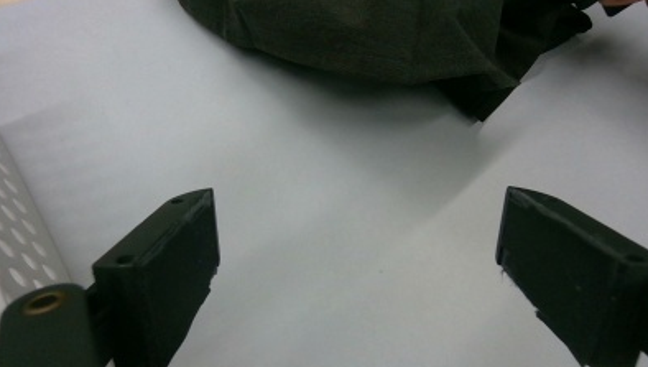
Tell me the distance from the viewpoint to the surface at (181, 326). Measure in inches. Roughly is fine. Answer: 3 inches
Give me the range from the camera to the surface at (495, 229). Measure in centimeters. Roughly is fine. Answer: 23 centimeters
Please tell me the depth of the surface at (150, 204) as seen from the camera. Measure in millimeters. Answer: 219 millimeters
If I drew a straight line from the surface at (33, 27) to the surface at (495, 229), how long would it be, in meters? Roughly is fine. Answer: 0.38 meters
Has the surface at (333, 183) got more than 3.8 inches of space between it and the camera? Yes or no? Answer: yes
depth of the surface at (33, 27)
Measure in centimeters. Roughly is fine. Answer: 29 centimeters
